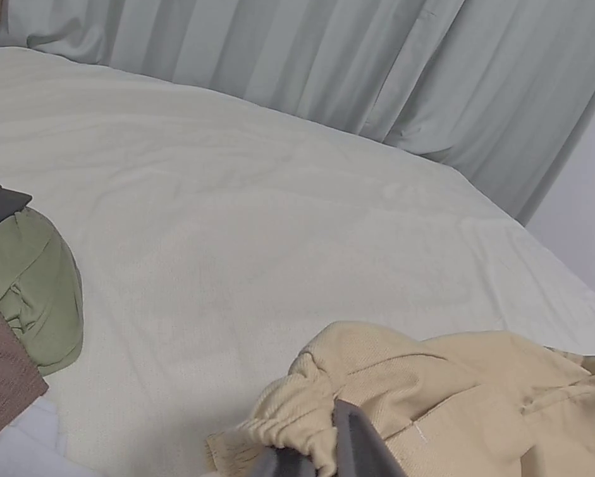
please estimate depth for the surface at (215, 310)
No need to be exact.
31 centimetres.
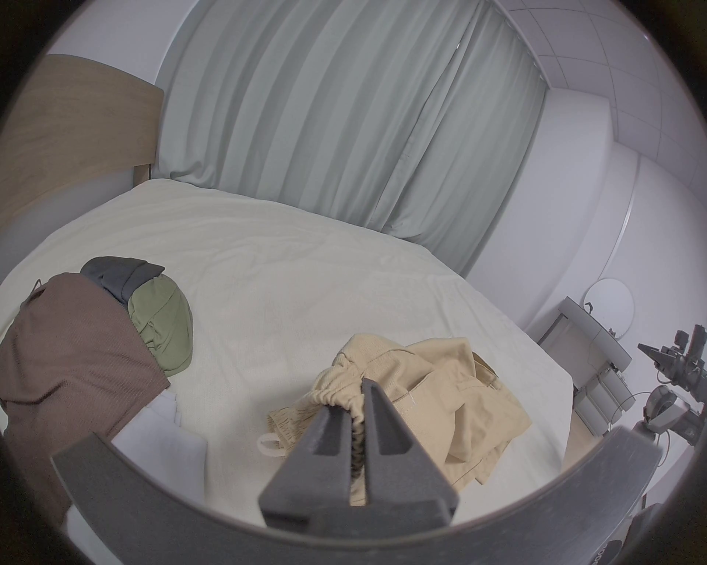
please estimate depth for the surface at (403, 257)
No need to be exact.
98 centimetres.
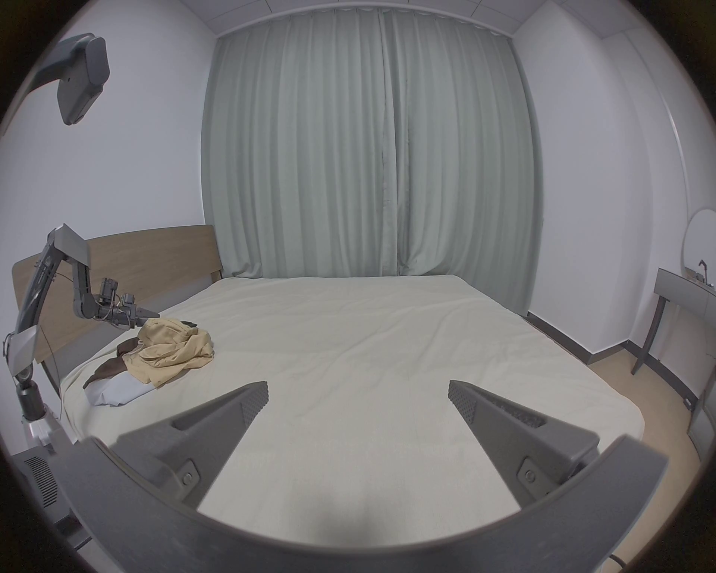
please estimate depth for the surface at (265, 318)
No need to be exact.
81 centimetres.
